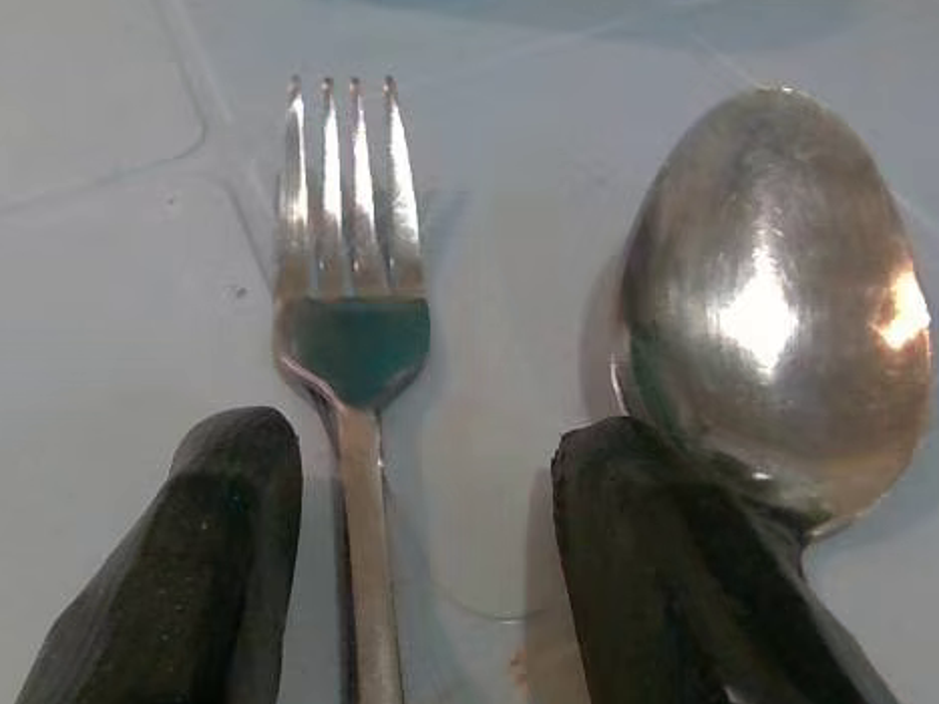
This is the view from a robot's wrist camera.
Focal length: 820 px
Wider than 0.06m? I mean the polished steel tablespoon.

no

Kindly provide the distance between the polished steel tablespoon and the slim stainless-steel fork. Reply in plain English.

It comes to 0.059m.

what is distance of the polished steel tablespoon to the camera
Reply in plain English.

Estimated at 0.103m.

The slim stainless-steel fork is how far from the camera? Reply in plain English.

Looks like 0.126m.

